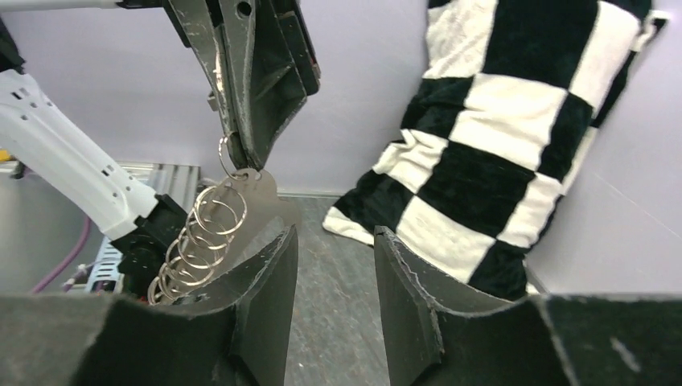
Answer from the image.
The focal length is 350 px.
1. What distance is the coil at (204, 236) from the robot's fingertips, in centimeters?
6.4 cm, roughly.
